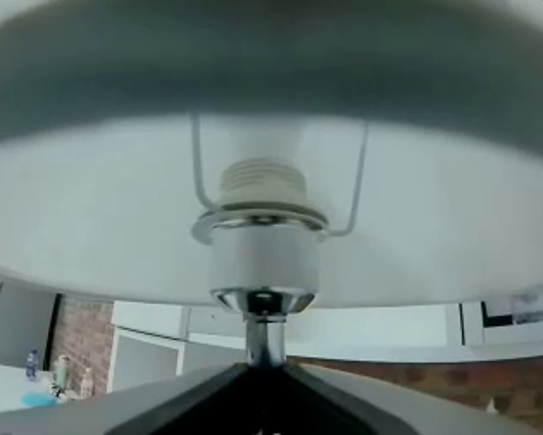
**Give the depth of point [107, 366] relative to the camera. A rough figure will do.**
43 inches.

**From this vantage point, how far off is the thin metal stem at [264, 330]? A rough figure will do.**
I'd say 4 inches.

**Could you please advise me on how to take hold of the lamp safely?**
Grip the metal stem gently, avoiding the shade.

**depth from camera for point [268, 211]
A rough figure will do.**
The depth is 4 inches.

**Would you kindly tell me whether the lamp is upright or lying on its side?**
It appears upright.

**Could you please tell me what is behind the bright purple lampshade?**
The lampshade is white, not purple; brickwork and white panels are behind it.

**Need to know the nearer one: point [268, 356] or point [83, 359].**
That would be point [268, 356].

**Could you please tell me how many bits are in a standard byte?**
Eight bits.

